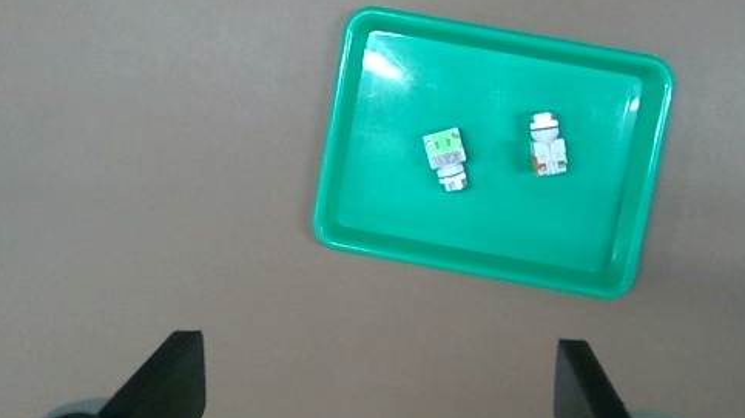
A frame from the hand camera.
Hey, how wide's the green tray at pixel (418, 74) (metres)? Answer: 0.338 m
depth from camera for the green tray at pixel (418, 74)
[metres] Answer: 0.631 m
